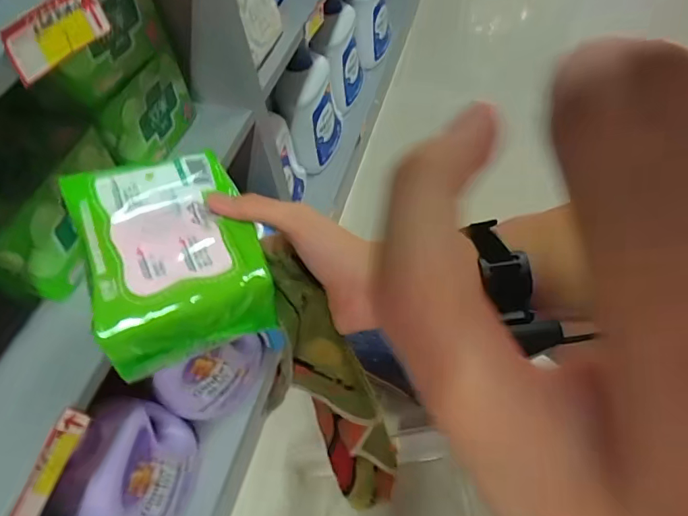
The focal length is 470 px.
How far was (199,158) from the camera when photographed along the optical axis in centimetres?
36.5

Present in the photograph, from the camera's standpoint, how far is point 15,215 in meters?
0.425

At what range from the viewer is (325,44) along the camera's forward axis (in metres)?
1.059

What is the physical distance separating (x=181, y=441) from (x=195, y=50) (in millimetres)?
558

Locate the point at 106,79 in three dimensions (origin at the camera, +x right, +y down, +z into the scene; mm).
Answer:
(-242, -183, 486)

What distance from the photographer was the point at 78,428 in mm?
428

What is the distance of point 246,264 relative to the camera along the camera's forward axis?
0.317 meters

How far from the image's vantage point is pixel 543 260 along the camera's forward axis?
1.157ft

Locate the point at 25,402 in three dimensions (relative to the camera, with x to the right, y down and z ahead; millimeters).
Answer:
(-369, 166, 572)

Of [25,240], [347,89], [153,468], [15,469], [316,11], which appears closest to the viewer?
[25,240]

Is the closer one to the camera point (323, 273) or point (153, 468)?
point (323, 273)

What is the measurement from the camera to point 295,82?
0.936 m

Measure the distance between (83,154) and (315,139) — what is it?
644 mm

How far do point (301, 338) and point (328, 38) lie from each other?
2.930ft

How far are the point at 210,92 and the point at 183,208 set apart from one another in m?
0.341

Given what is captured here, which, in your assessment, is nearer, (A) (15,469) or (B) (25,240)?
(B) (25,240)

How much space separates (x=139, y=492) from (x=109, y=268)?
0.436 metres

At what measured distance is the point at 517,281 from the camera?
34.3 cm

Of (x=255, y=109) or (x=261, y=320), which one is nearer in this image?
(x=261, y=320)

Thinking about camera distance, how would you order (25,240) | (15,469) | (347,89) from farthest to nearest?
(347,89) → (15,469) → (25,240)

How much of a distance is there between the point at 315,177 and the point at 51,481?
0.833m

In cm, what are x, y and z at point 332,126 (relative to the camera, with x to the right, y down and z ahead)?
(-2.5, -30.7, 108.9)

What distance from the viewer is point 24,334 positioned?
58.0cm
